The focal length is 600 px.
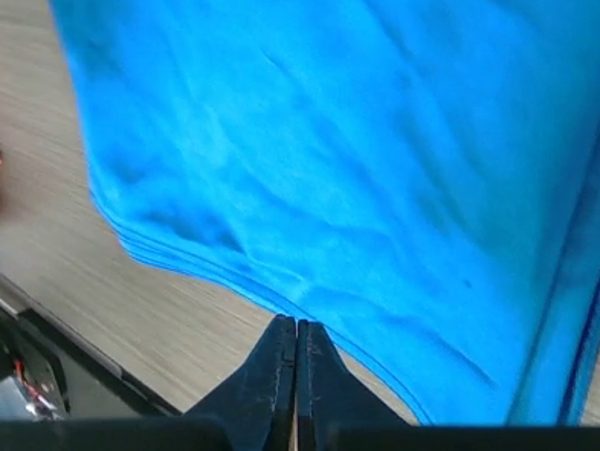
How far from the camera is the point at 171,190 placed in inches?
10.51

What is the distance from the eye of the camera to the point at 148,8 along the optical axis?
0.23 meters

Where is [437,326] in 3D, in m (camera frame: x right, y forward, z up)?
(0.045, 0.193, -0.033)

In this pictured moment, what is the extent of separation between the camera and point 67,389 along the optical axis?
512 mm

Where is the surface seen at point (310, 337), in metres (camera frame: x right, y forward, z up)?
(0.002, 0.124, -0.023)

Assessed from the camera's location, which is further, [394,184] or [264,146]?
[264,146]

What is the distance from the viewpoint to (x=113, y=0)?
0.25 meters

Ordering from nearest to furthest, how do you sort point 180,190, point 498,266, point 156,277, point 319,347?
point 319,347 < point 498,266 < point 180,190 < point 156,277

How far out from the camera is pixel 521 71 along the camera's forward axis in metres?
0.14

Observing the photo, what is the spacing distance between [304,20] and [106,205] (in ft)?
0.52

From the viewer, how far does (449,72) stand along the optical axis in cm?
15.6

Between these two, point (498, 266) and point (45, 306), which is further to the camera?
point (45, 306)

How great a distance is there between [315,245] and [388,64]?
0.249ft

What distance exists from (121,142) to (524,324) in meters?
0.20

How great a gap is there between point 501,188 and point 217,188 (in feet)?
0.41

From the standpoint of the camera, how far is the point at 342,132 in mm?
189

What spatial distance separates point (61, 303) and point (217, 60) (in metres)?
0.30

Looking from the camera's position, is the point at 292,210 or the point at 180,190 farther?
the point at 180,190

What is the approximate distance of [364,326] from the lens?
21.8cm

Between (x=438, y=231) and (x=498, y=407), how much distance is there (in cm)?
5.9

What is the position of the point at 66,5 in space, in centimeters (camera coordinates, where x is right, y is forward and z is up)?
(-10.3, 27.0, 9.7)

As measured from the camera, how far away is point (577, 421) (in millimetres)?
170

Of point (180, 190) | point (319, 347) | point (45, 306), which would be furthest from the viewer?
point (45, 306)
